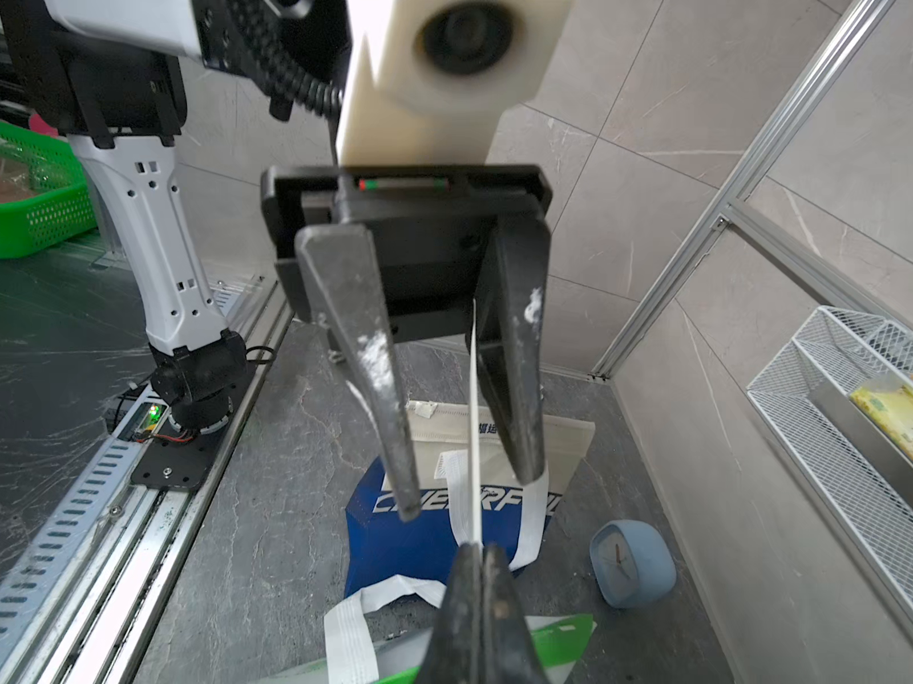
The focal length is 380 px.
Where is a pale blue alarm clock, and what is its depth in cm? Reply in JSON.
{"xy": [630, 554], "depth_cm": 50.1}
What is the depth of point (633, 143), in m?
0.656
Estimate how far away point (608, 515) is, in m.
0.640
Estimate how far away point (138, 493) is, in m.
0.431
